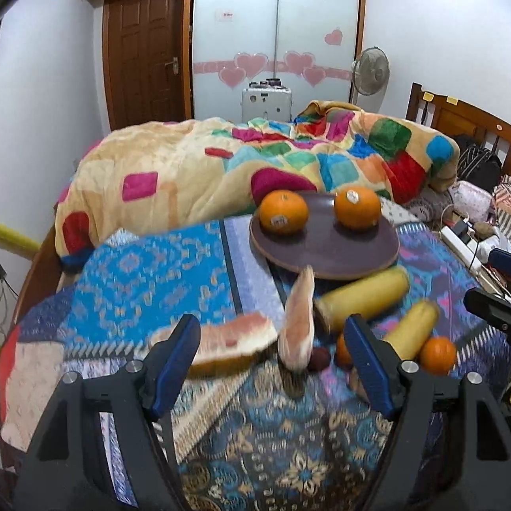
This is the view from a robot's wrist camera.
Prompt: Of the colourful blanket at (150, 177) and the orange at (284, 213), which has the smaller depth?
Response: the orange

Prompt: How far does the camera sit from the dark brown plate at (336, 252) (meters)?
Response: 0.289 m

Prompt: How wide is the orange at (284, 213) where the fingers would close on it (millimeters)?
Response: 61 mm

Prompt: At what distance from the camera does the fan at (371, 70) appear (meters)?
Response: 1.274 m

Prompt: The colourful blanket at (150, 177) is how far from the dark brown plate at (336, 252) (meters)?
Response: 0.454 m

